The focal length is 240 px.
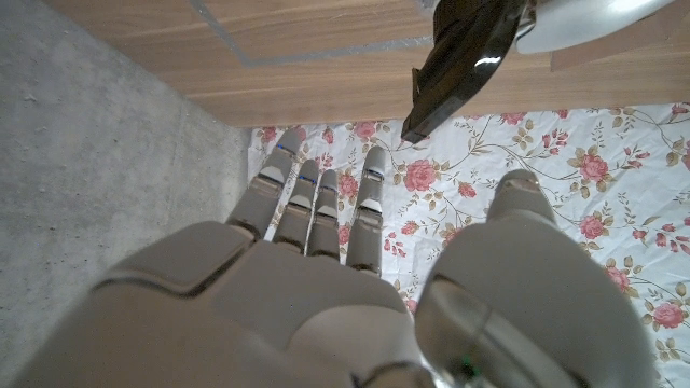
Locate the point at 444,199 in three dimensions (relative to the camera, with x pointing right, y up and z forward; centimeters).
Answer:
(24.5, 0.6, 61.9)

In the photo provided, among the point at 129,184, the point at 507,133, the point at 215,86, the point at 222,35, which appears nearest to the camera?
the point at 222,35

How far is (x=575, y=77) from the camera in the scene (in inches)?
18.17

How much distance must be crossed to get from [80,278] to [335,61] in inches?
21.92

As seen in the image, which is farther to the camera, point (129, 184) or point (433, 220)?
point (433, 220)

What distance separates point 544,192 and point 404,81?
419 millimetres

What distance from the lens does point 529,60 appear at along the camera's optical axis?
1.386ft

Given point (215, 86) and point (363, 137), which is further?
point (363, 137)

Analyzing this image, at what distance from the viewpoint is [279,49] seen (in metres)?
0.42

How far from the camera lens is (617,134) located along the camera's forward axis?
551 mm

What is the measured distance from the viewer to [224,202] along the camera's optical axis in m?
0.73

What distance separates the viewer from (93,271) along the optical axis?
417 mm

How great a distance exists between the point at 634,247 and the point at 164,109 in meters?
1.08

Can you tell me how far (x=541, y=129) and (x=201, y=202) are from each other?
884 mm

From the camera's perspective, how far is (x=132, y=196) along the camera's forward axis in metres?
0.48

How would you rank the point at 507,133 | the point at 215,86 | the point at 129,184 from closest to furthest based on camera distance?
the point at 129,184 < the point at 215,86 < the point at 507,133

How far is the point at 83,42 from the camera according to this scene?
0.40 metres

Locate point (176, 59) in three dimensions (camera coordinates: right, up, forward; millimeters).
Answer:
(-329, 250, 454)

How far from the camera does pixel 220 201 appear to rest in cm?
71.3

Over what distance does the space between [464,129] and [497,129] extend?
7.9 centimetres

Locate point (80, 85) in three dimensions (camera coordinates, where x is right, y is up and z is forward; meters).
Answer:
(-0.443, 0.177, 0.395)

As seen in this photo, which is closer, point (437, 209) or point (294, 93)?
point (294, 93)

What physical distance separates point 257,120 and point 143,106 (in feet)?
0.82
